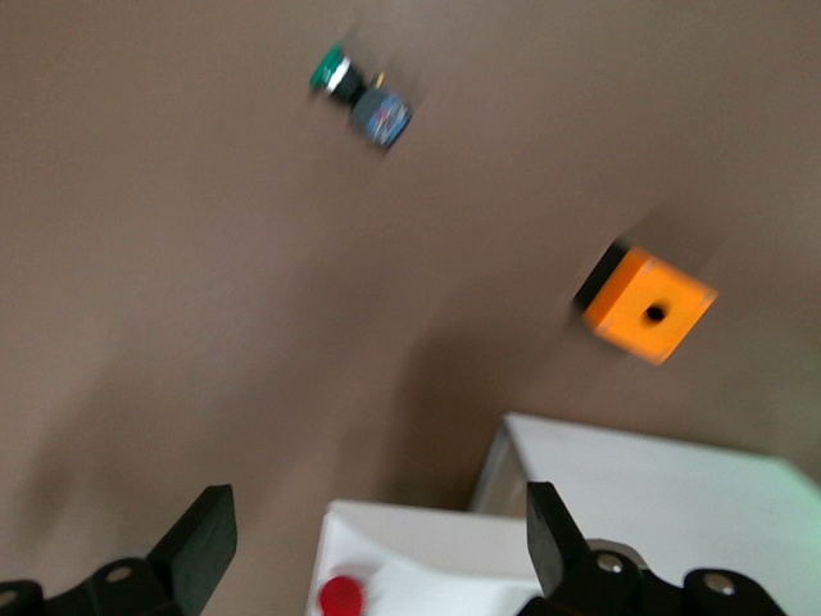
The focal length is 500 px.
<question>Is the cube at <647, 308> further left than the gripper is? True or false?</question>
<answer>false</answer>
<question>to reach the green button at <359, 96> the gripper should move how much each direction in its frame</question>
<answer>left 2.8 centimeters, up 19.8 centimeters, forward 24.3 centimeters</answer>
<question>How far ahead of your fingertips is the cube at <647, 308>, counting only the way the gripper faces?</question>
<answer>28.4 centimeters</answer>
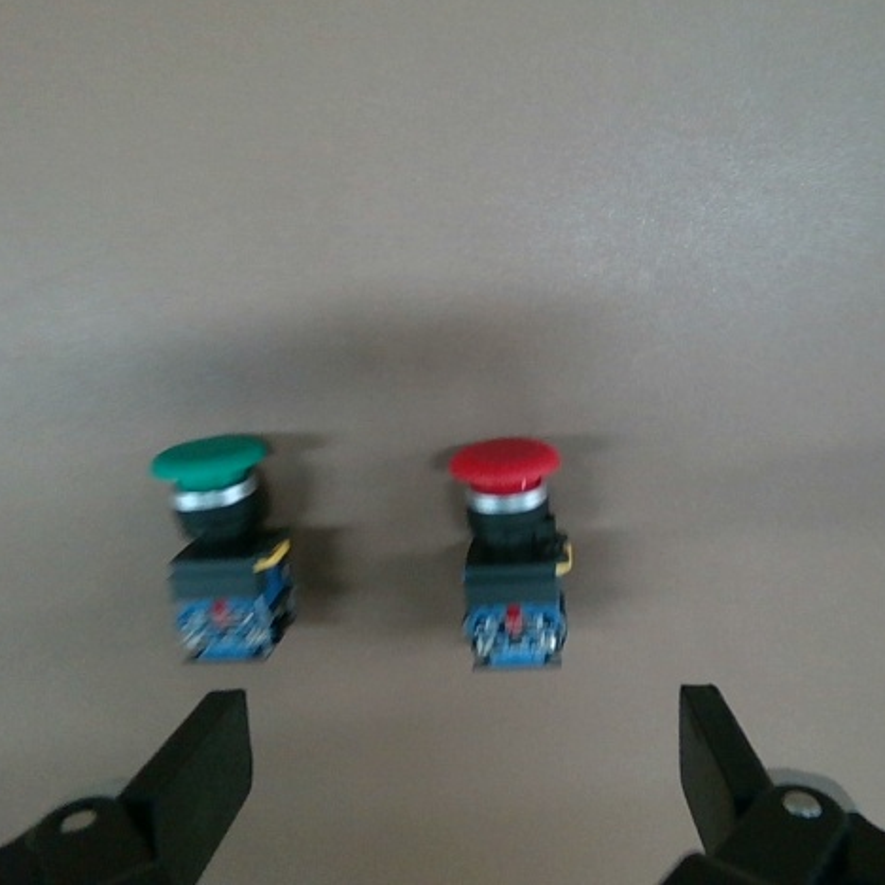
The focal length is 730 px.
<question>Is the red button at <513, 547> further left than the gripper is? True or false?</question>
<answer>false</answer>
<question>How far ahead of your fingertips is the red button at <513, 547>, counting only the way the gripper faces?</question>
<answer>9.6 centimeters</answer>
